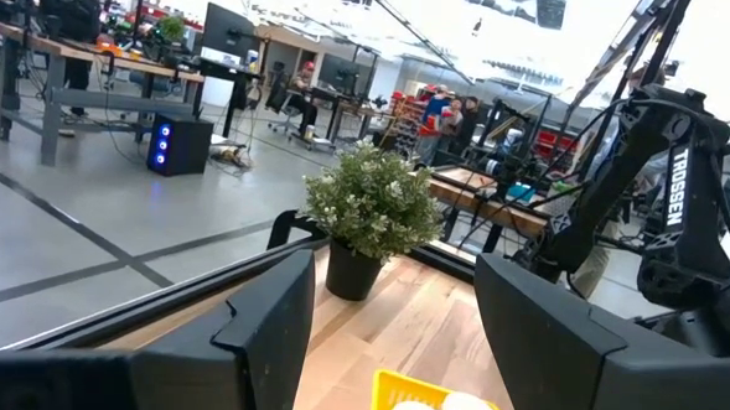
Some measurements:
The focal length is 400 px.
From this vantage point, how far off is the surface at [694, 60] in feet? Round it. Write numbers in words. Answer: Twelve feet
From this vantage point, how far off is the basket at [436, 403] in feet? Round it. Write numbers in words. Answer: One foot
From this vantage point, how far off is the surface at [304, 151] in feet? Round it. Write numbers in words. Answer: Seventeen feet
From this vantage point, how far off is the surface at [216, 39] in feet? Round it. Write numbers in words. Answer: Twelve feet
